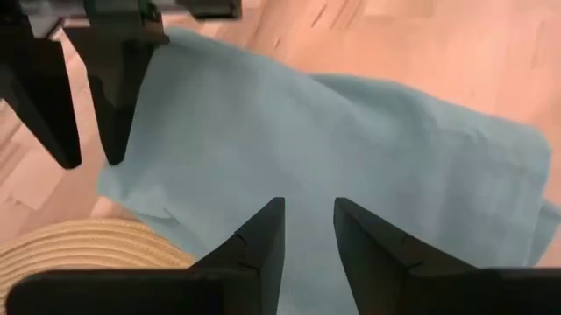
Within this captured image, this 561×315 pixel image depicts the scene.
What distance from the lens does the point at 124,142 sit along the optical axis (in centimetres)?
16.4

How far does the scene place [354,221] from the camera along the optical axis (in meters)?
0.083

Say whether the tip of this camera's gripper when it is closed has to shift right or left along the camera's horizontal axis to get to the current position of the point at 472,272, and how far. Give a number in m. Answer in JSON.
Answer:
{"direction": "right", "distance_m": 0.017}

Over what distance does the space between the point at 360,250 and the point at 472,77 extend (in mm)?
148

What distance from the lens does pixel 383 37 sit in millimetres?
196

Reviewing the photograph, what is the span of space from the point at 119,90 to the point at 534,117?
219 mm

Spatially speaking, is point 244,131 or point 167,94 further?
point 167,94

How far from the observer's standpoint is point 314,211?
0.508ft

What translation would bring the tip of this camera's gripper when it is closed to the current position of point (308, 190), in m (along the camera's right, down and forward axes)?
(0.004, -0.001, 0.050)

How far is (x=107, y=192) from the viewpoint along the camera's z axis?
0.199m

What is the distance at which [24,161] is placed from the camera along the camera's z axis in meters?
0.237

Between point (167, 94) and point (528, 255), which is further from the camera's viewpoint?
point (167, 94)

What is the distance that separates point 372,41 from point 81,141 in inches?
9.40

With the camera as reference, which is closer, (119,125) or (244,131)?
(119,125)

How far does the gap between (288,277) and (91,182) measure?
6.46 inches

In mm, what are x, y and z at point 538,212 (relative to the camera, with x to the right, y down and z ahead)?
(118, 24, 129)

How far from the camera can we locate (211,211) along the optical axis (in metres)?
0.170

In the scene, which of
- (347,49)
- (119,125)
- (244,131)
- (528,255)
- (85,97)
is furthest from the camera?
(85,97)

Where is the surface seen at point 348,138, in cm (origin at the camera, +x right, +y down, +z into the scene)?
(3.8, -1.2, 16.2)

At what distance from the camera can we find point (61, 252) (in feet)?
0.616

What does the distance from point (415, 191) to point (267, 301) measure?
4.32 inches

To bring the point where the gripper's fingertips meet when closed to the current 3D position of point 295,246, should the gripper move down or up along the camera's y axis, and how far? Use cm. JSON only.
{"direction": "down", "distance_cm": 2.8}

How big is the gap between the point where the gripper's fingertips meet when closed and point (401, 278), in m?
0.053

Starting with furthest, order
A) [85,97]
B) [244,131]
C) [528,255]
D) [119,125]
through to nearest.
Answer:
[85,97]
[244,131]
[119,125]
[528,255]

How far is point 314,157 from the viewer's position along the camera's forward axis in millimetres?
163

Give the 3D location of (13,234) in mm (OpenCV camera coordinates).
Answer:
(-197, 55, 207)

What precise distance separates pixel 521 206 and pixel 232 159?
5.96 inches
